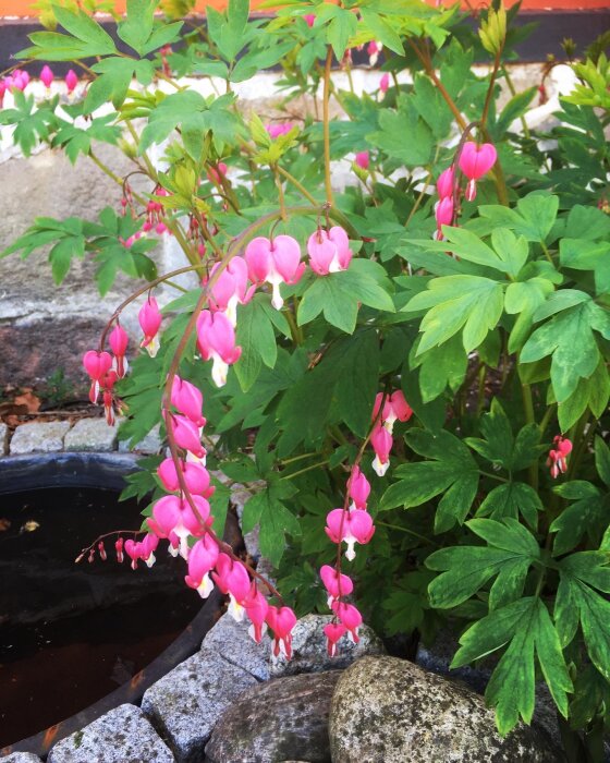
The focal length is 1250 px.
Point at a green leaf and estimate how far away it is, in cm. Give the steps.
Pixel: (517, 659)
Edges: (508, 605), (529, 721)
Apparent span = √((529 − 508)² + (721 − 605)²) = 118 px
Real span ≈ 8.2 cm
Depth = focal length × real span ÷ apparent span = 1250 × 8.2 ÷ 118 = 86.9 cm
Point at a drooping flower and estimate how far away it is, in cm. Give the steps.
Pixel: (217, 343)
Edges: (208, 310), (226, 383)
Apparent span = √((226 − 208)² + (383 − 310)²) = 75 px
Real span ≈ 4.4 cm
Depth = focal length × real span ÷ apparent span = 1250 × 4.4 ÷ 75 = 73.3 cm
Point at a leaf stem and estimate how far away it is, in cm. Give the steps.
Pixel: (327, 124)
Edges: (327, 203), (328, 46)
Apparent span = √((328 − 327)² + (203 − 46)²) = 157 px
Real span ≈ 11.8 cm
Depth = focal length × real span ÷ apparent span = 1250 × 11.8 ÷ 157 = 93.9 cm
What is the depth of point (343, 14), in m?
0.875
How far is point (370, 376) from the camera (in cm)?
88.3
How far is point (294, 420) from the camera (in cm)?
91.1
